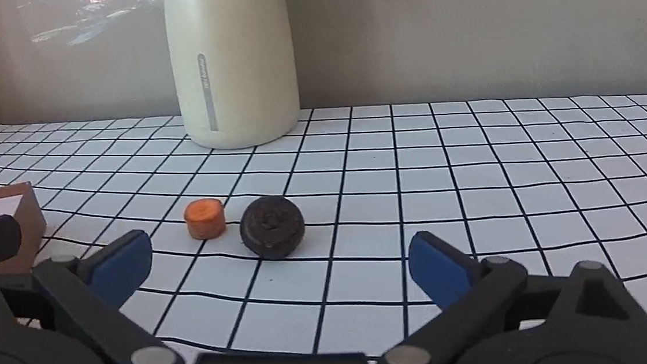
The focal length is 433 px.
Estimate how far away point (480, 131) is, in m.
0.406
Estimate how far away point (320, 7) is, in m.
0.504
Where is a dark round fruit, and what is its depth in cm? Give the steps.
Position in the image: (273, 227)
Opposite edges: (247, 206), (296, 247)
Size in pixels = √((296 - 247)² + (247 - 206)²) = 64 px
True size ≈ 4.3 cm
Depth = focal length × true size / size in pixels = 433 × 4.3 / 64 = 29.1 cm
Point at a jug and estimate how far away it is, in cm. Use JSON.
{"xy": [232, 19], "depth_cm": 39.4}
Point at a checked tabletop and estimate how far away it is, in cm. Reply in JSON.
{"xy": [496, 181], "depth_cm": 32.0}
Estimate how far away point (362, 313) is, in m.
0.223
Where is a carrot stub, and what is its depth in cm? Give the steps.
Position in the image: (205, 219)
Opposite edges: (202, 198), (207, 240)
Size in pixels = √((207 - 202)² + (240 - 198)²) = 42 px
True size ≈ 3.1 cm
Depth = focal length × true size / size in pixels = 433 × 3.1 / 42 = 32.0 cm
